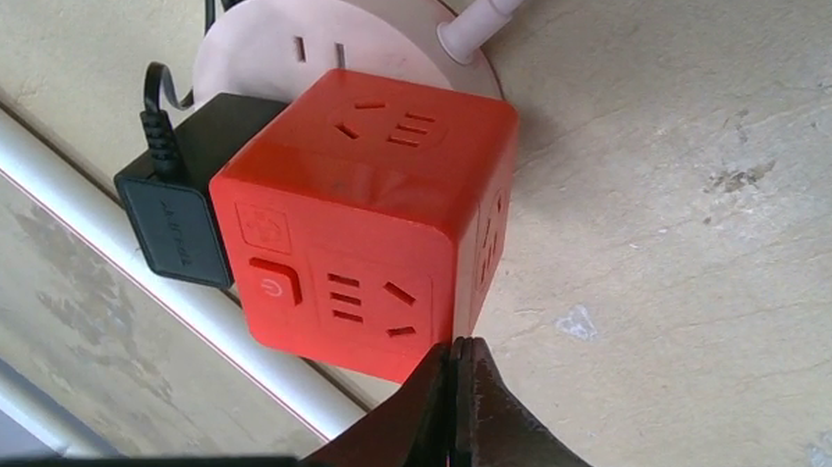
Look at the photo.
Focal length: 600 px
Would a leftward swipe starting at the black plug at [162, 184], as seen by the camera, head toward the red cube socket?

no

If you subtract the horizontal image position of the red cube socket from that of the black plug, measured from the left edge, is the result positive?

no

